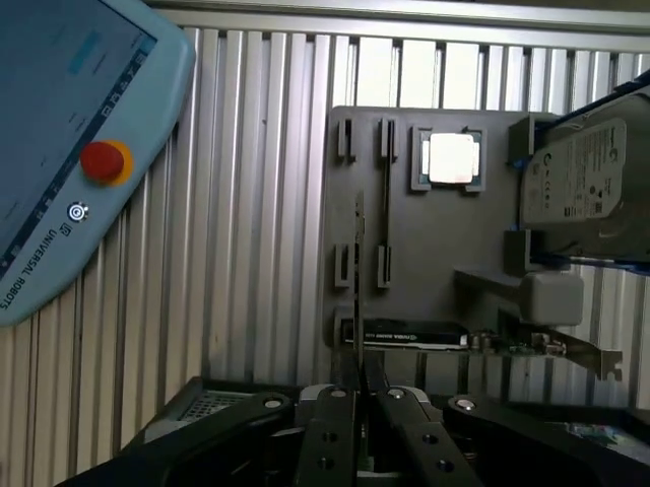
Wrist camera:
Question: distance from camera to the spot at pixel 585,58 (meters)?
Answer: 0.364m

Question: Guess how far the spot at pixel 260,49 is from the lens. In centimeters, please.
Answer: 36.3cm

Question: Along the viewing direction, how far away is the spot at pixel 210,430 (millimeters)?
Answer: 88mm

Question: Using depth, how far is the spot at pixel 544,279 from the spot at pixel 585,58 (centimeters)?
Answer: 26.7cm

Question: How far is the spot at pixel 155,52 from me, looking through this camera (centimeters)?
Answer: 32.4cm

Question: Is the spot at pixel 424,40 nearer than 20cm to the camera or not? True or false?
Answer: False

